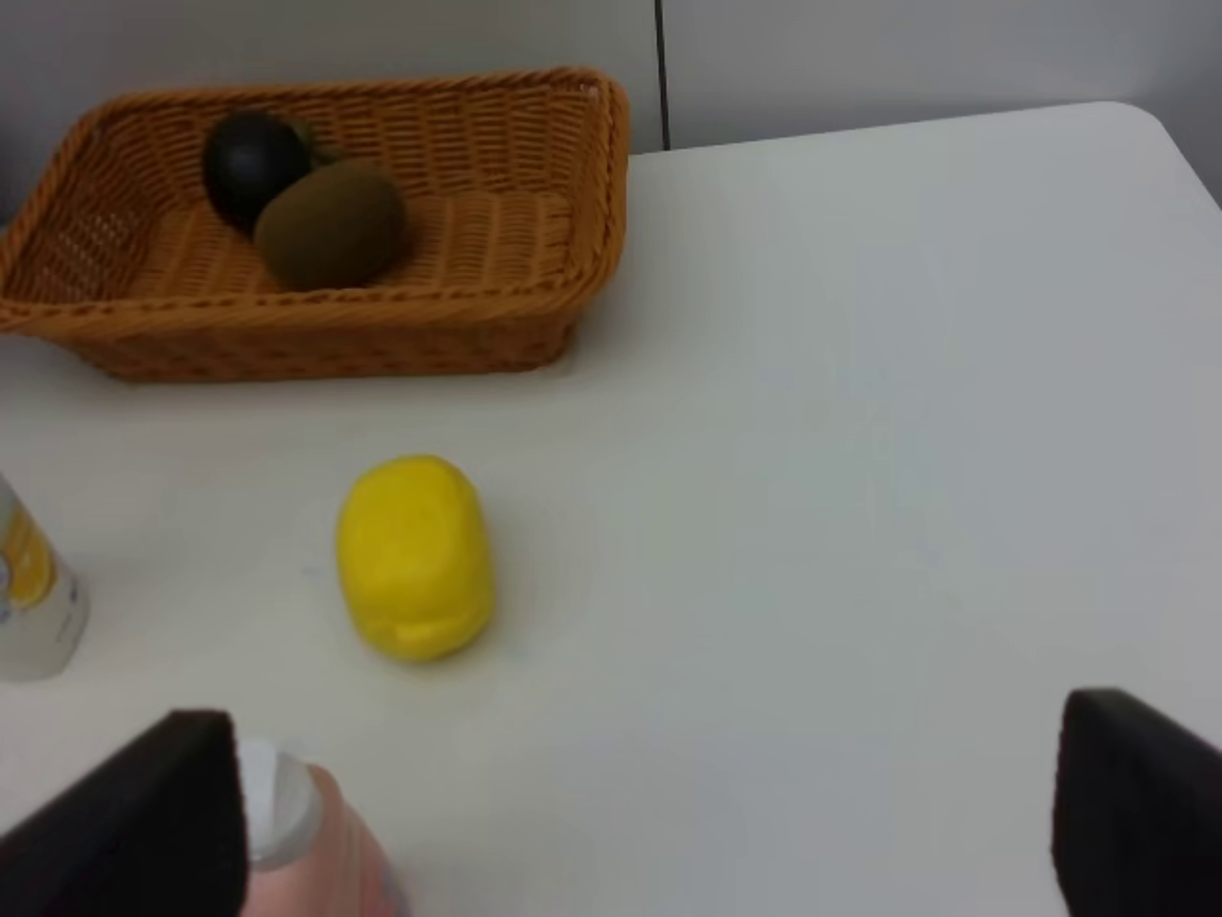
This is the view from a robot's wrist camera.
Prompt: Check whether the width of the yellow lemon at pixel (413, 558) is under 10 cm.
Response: Yes.

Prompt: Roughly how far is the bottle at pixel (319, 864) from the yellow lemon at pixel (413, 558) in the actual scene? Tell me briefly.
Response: Estimated: 12.7 cm.

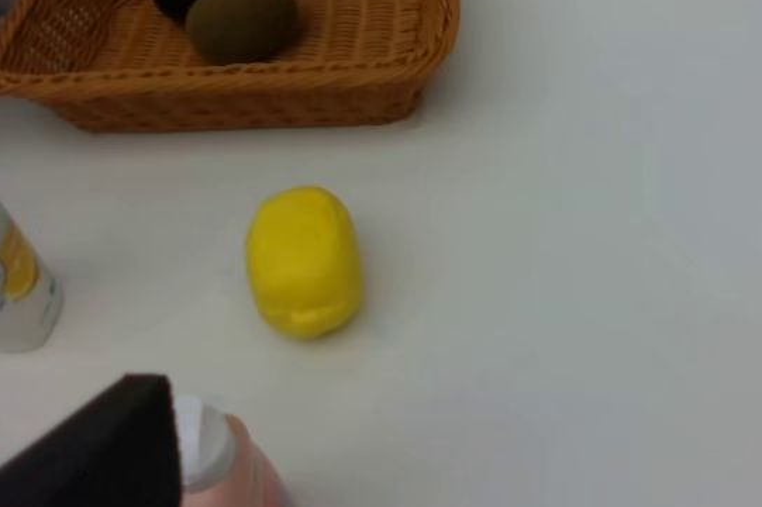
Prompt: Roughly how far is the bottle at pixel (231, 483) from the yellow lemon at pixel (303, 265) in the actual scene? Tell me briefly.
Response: Estimated: 12.6 cm.

